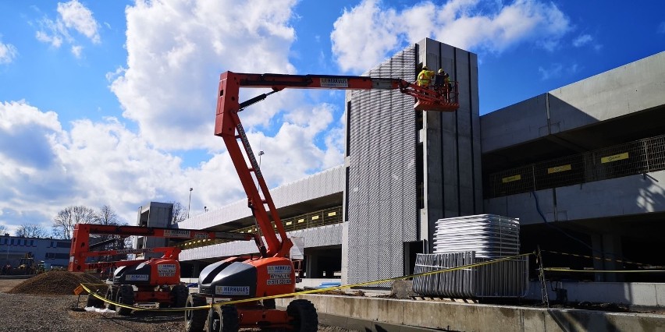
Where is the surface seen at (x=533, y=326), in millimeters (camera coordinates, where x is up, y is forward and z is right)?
(-2802, 8742, 3512)

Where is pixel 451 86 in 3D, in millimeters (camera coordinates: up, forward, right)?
(3188, 19938, 4743)

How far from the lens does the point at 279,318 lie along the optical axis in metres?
10.7

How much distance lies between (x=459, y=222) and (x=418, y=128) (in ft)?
25.8

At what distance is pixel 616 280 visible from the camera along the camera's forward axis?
58.1ft

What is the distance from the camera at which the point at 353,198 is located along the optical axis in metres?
22.8

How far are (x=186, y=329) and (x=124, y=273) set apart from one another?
24.6 feet

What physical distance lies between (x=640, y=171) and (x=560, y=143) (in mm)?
3130

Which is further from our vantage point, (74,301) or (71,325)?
(74,301)

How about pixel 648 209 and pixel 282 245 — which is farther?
pixel 648 209

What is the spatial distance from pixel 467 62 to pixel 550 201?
6.94 meters

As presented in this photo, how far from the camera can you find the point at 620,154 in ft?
53.9

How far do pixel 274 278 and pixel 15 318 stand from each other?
29.7 feet

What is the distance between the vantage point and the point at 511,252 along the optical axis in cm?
1243

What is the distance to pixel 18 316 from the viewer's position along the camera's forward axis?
15.4 metres

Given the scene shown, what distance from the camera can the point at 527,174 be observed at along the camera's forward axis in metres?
19.7

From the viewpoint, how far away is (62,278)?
2961cm

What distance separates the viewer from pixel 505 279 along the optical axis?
11.7 metres

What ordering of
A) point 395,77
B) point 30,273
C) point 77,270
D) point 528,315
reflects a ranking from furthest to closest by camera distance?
1. point 30,273
2. point 395,77
3. point 77,270
4. point 528,315

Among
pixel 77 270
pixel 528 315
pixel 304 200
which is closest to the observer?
pixel 528 315

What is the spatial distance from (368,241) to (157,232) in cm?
851

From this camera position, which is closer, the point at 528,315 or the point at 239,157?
the point at 528,315

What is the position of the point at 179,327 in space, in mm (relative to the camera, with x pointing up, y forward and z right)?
(-4395, 13578, -4162)
